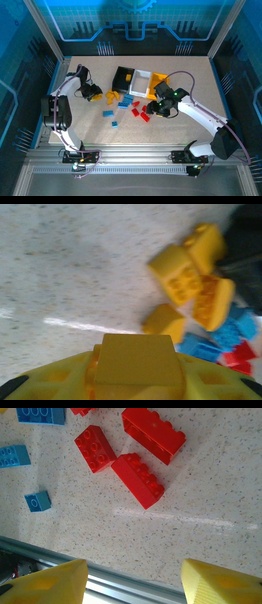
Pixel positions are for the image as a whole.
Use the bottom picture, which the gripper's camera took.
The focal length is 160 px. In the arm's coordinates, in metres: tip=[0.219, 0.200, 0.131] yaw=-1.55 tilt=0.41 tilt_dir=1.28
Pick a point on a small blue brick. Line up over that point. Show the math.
Small blue brick: pixel (37, 501)
Where the gripper would land: (171, 505)
Error right in the picture: about -0.216 m
Error up in the picture: about -0.012 m (measured in the arm's xy plane; from this camera angle, the point appears above the landing spot)
Picture right, in the arm's axes = (cos(yaw), sin(yaw)) = (cos(-1.55), sin(-1.55)) = (0.021, -1.000)
Picture up, in the arm's axes = (-sin(yaw), cos(yaw)) = (1.000, 0.021)
Move = error right * picture right + error up * picture up = -0.216 * (0.021, -1.000) + (-0.012) * (1.000, 0.021) = (-0.017, 0.216) m
Goal = tip + move = (0.219, 0.200) + (-0.017, 0.216) = (0.202, 0.416) m
Distance to move = sqrt((-0.017)^2 + 0.216^2) = 0.217 m
Lined up before the move (within 0.02 m)? 0.217 >= 0.02, so no
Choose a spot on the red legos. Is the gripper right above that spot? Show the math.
Red legos: pixel (141, 479)
Where the gripper would land: (171, 505)
Error right in the picture: about -0.028 m
Error up in the picture: about 0.036 m
Picture right, in the arm's axes = (cos(yaw), sin(yaw)) = (cos(-1.55), sin(-1.55)) = (0.021, -1.000)
Picture up, in the arm's axes = (-sin(yaw), cos(yaw)) = (1.000, 0.021)
Move = error right * picture right + error up * picture up = -0.028 * (0.021, -1.000) + 0.036 * (1.000, 0.021) = (0.035, 0.029) m
Goal = tip + move = (0.219, 0.200) + (0.035, 0.029) = (0.254, 0.229) m
Distance to move = sqrt(0.035^2 + 0.029^2) = 0.045 m
Lined up (within 0.02 m)? 0.045 >= 0.02, so no
